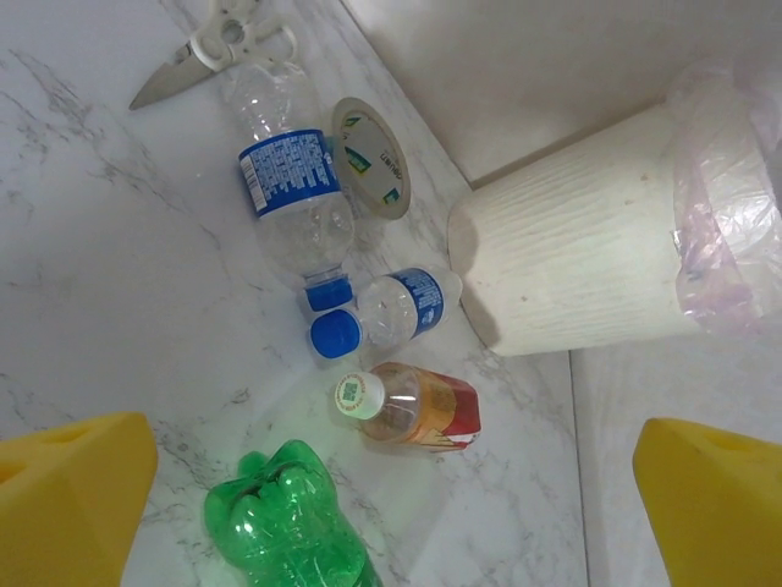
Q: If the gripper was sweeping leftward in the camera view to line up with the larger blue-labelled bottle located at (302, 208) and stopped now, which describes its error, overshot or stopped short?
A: Stopped short
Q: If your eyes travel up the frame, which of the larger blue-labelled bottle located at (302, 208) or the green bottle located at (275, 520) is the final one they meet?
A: The larger blue-labelled bottle
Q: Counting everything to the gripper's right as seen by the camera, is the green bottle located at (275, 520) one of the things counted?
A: No
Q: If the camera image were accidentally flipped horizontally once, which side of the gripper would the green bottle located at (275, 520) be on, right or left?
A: Right
